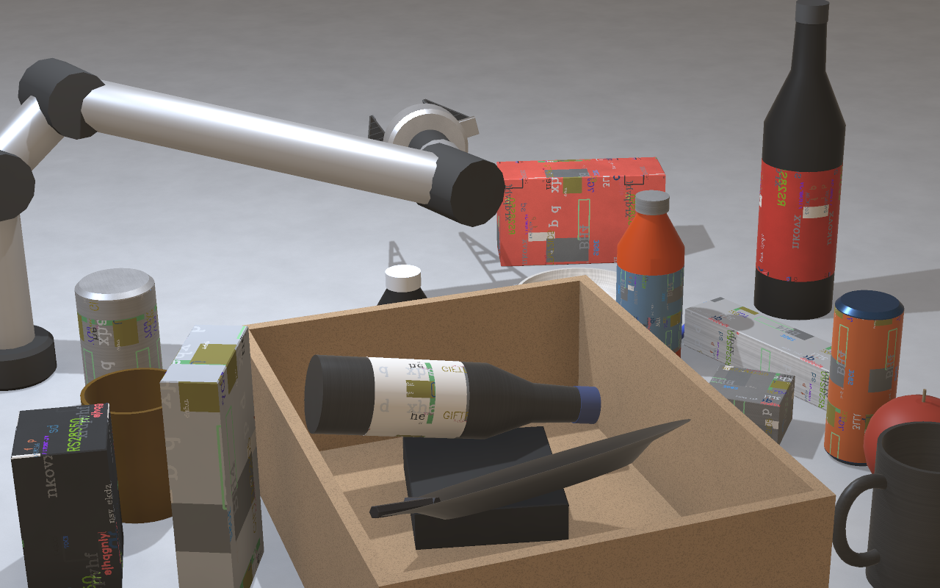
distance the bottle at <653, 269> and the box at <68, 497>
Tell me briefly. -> 0.56 metres
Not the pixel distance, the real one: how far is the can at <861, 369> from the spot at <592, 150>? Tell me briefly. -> About 0.86 metres, straight-line.
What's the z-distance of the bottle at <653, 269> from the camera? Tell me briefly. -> The camera is 1.45 metres from the bottle at <653, 269>.
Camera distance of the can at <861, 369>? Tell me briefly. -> Roughly 1.29 metres from the viewpoint.
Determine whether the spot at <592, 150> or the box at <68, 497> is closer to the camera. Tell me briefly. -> Pretty sure it's the box at <68, 497>.
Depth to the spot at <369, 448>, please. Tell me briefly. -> The depth is 1.36 metres.
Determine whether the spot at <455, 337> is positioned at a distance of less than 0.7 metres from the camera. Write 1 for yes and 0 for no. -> 0
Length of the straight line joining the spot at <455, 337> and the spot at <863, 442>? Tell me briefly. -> I get 0.34 metres.
